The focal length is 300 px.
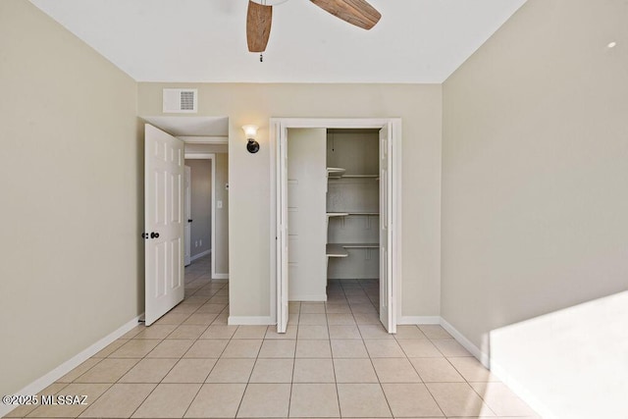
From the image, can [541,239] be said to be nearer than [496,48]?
Yes

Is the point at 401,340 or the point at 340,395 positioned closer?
the point at 340,395

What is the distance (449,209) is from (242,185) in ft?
6.82

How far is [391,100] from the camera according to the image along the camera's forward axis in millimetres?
3092

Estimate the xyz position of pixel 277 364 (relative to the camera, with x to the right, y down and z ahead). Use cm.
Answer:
(-28, 120, 232)

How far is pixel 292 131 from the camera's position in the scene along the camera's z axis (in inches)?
149

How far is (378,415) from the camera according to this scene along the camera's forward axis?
1.75 m

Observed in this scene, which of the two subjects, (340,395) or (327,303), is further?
(327,303)

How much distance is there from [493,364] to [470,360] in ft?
0.70

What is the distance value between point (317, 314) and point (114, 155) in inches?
102

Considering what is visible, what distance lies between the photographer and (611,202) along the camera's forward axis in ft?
4.41

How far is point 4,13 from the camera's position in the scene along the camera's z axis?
1766 millimetres

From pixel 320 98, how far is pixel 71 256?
2551 mm

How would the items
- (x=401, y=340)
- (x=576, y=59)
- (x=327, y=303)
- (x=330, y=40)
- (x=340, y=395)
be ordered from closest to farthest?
(x=576, y=59) → (x=340, y=395) → (x=330, y=40) → (x=401, y=340) → (x=327, y=303)

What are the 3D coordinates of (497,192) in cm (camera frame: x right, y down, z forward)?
(132, -12, 215)

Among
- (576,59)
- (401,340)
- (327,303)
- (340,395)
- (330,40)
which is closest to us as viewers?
(576,59)

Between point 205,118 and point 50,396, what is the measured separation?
255 cm

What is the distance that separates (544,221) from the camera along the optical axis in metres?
1.73

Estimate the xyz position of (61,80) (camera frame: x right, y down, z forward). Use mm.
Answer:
(-1814, -923, 2154)

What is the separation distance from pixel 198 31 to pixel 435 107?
2281mm

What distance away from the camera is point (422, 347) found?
2609 millimetres

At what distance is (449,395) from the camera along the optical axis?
6.36 ft

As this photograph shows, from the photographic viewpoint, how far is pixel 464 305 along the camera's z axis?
261cm
